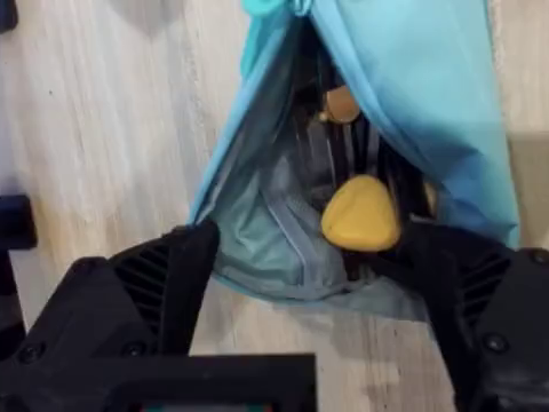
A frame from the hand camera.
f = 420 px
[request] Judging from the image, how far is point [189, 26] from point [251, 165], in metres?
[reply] 0.113m
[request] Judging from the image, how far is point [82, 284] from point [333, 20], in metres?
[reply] 0.143m
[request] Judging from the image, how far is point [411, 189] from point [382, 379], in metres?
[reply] 0.126m
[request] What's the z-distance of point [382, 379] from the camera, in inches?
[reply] 10.2in
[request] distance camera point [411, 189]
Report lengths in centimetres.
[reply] 21.4cm
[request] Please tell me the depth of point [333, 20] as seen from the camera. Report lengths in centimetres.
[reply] 18.0cm
